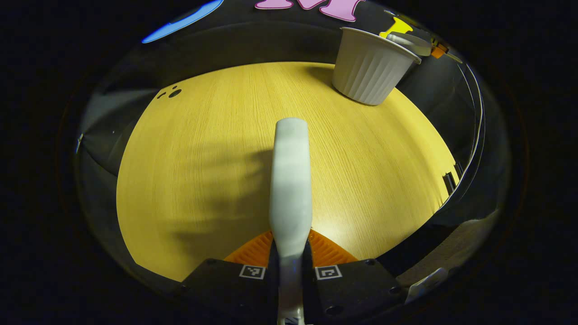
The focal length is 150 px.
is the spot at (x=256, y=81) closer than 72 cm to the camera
yep
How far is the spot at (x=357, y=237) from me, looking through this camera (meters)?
0.177 m
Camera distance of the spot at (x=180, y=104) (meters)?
0.307 m
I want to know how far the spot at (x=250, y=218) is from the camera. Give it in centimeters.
18.4 cm
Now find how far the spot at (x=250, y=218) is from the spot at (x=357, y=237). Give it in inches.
6.5 in
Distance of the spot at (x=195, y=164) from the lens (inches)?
8.5 in
